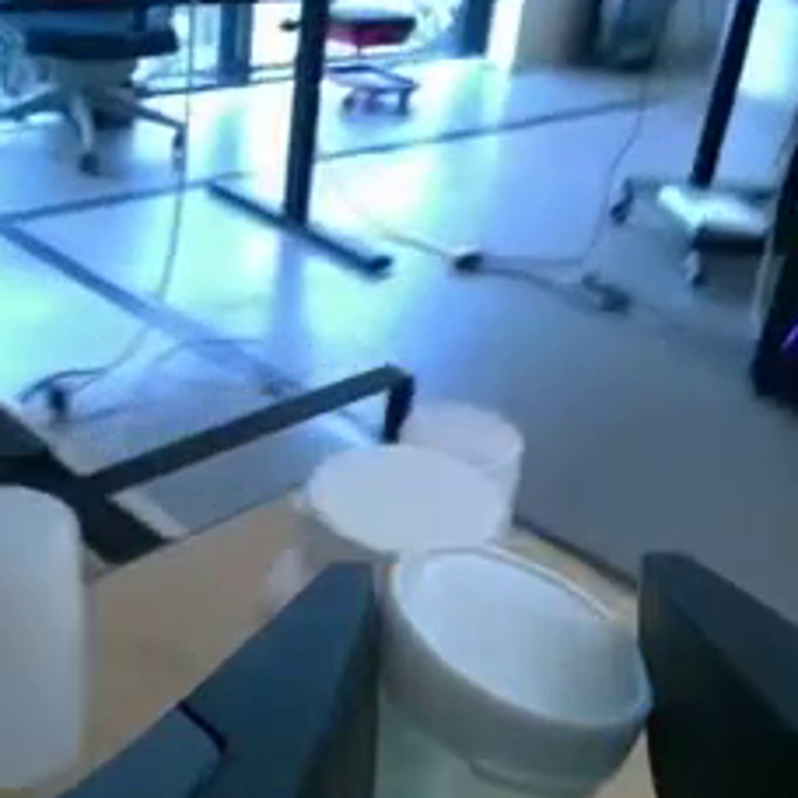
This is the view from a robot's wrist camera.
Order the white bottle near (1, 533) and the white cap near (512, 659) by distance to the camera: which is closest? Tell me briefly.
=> I'd say the white cap.
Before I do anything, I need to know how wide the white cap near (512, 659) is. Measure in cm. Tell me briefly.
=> The white cap near (512, 659): about 2.2 cm.
